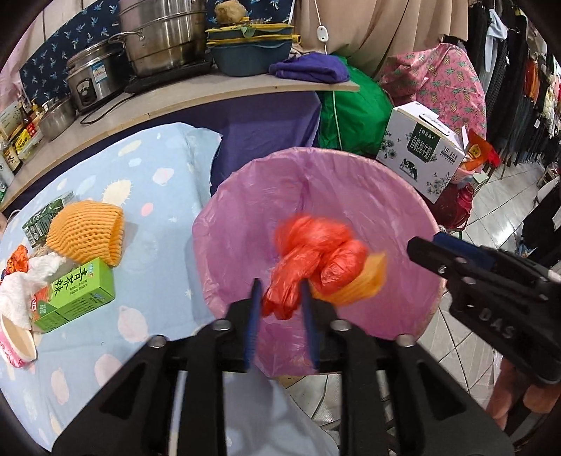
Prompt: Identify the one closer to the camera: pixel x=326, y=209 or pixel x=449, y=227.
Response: Pixel x=326, y=209.

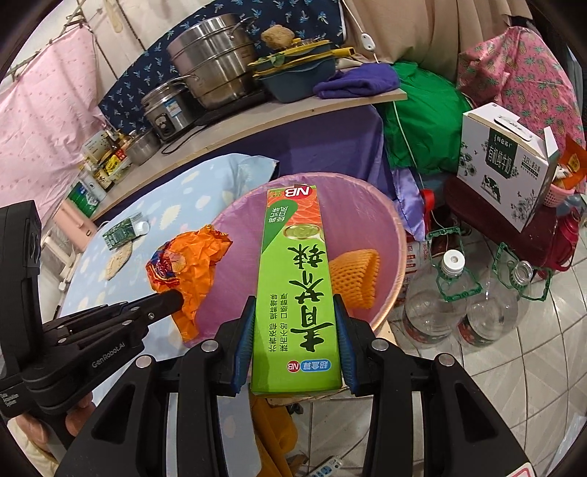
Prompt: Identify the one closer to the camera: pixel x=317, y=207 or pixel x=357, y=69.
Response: Pixel x=317, y=207.

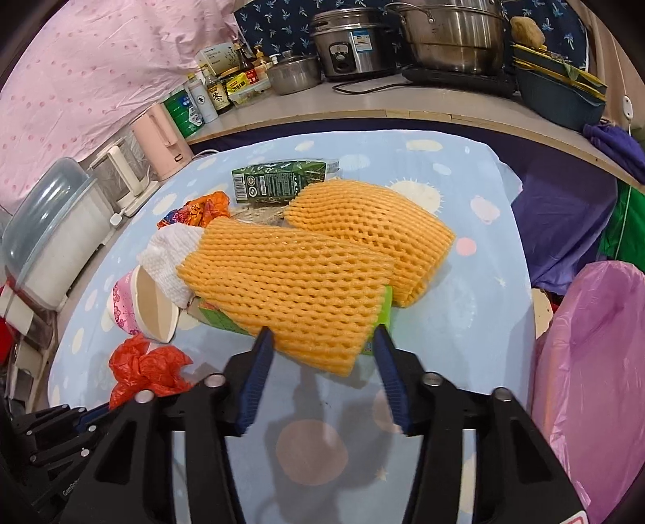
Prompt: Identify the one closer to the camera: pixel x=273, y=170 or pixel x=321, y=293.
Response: Pixel x=321, y=293.

